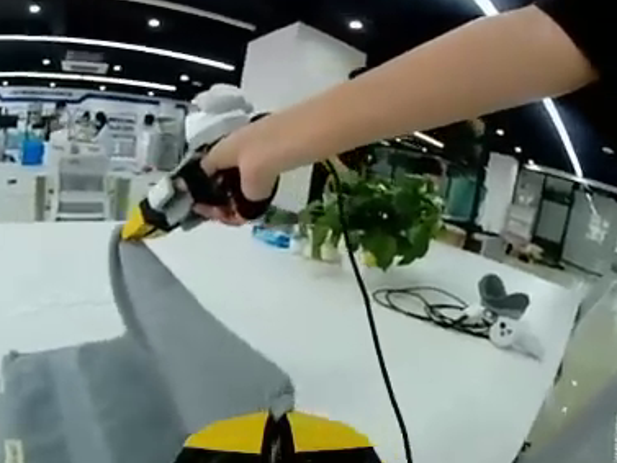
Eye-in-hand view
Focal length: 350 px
### How far into the scene is the surface at (79, 249), counting from the camera?
0.71 m

### The surface at (136, 15) vs the surface at (334, 264): is the first one farther from the camera?
Yes

### Estimate the distance that separates the surface at (197, 13) and the surface at (79, 249).
3.85 m

### Please determine whether the surface at (17, 172) is closer to the camera than the surface at (197, 13).
Yes

